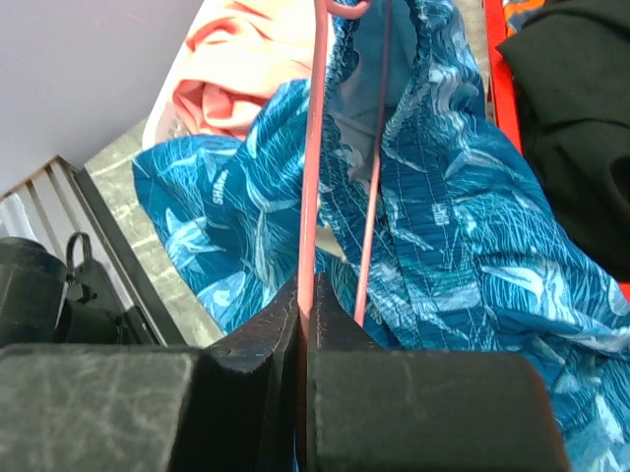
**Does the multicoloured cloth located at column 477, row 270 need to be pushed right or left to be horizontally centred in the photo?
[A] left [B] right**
[A]

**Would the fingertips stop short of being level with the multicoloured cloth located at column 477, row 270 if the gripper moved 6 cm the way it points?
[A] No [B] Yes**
[A]

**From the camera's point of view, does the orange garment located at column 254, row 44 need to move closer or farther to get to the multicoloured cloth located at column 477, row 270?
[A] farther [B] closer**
[B]

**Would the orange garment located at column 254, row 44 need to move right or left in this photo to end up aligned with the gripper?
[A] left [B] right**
[B]

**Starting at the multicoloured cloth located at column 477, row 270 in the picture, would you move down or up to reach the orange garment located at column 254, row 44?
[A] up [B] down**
[A]

